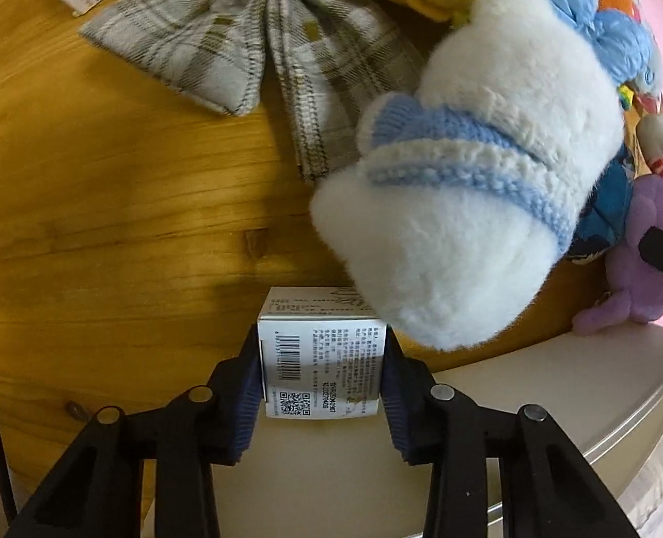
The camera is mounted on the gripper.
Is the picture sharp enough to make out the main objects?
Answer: Yes, reasonably sharp.
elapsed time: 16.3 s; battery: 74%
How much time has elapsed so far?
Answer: 16.3 seconds have elapsed.
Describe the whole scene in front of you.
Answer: My black gripper jaws are closed around a small white box with a barcode and a QR code, at the edge of a wooden surface with a cream-coloured surface below it. Beside the box is a fluffy white plush with a blue and white knitted band, and a grey plaid fabric bow lies near the top. More colourful items, including a purple plush-like figure, are crowded along the right side.
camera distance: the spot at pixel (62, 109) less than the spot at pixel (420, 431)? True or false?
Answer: False.
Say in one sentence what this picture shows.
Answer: A black two-jawed gripper is holding a small white printed box over the edge of a wooden surface, next to a fluffy white plush toy.
